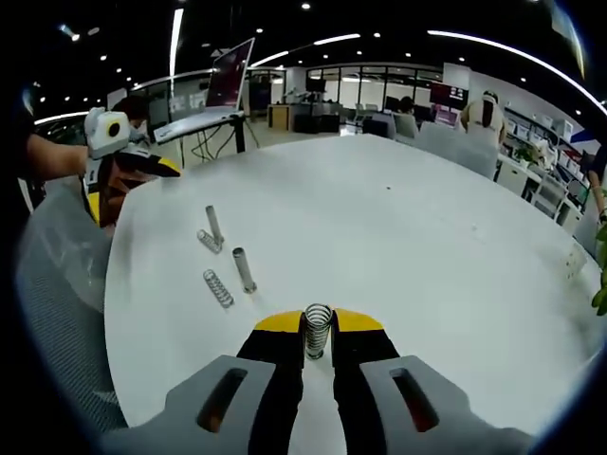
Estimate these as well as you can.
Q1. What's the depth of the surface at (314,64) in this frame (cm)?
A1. 488.7 centimeters

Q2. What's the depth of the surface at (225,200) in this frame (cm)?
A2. 37.7 centimeters

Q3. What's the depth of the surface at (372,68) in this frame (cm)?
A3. 431.3 centimeters

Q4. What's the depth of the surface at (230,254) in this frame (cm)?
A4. 25.7 centimeters

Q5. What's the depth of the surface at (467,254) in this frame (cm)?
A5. 26.3 centimeters

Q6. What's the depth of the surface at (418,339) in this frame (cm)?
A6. 16.0 centimeters

